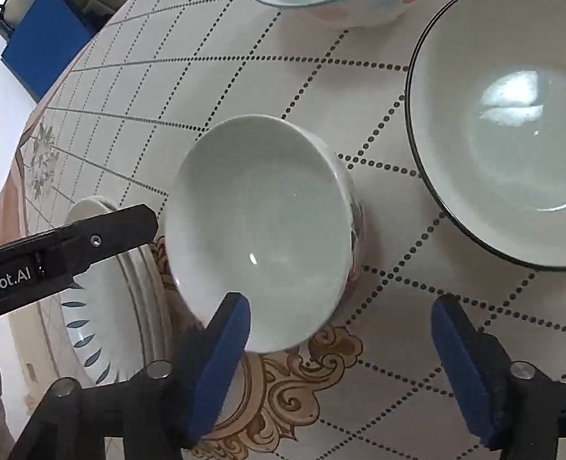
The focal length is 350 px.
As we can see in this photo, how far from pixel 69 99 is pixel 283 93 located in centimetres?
37.9

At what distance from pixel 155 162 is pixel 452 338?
10.55 inches

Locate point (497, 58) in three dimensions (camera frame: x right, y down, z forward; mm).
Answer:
(103, -85, 134)

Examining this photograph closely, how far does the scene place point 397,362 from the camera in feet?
0.594

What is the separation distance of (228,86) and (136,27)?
0.184 meters

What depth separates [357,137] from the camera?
187 millimetres

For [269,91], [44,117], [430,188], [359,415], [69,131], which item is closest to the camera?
[430,188]

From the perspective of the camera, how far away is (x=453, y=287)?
0.162 metres

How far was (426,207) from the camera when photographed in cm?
16.8

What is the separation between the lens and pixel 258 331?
6.97 inches

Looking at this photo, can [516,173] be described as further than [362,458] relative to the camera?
No

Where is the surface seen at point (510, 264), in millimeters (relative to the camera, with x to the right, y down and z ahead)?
(110, 19, 145)

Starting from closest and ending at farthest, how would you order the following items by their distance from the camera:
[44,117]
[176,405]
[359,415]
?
[176,405]
[359,415]
[44,117]

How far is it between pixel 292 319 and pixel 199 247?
0.224ft

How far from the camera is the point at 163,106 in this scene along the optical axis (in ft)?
0.916

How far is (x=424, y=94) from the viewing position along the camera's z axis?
115mm

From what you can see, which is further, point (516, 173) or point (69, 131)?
point (69, 131)

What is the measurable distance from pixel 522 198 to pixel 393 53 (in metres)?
0.106

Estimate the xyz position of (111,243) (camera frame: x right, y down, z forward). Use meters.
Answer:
(-0.076, 0.007, 0.141)

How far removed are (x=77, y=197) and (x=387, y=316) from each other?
38.5 centimetres

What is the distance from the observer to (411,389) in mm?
177

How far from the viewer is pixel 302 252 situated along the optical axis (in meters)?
0.198
